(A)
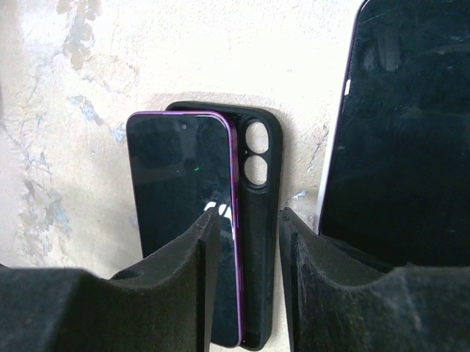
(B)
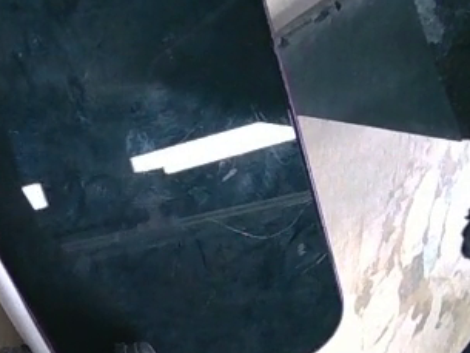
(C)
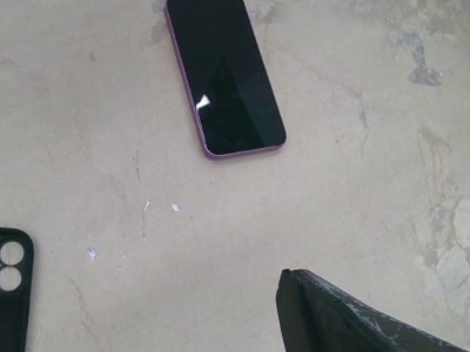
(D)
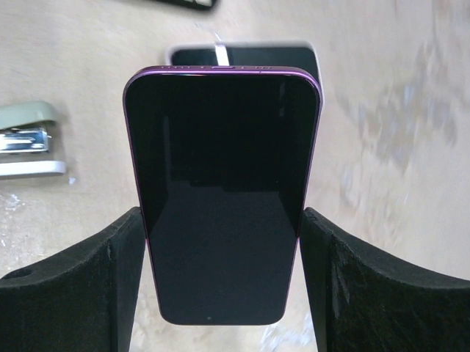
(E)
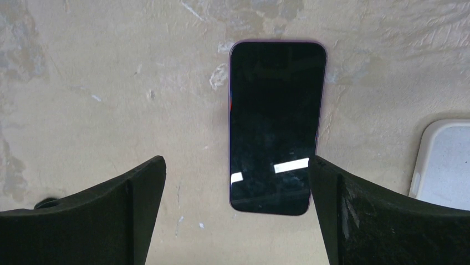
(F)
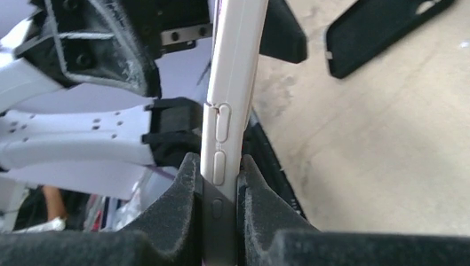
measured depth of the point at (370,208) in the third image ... 0.431m
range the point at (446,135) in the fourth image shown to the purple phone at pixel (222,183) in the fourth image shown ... 0.364m
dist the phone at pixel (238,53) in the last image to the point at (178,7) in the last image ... 0.166m
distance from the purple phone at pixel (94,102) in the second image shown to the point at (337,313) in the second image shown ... 0.087m
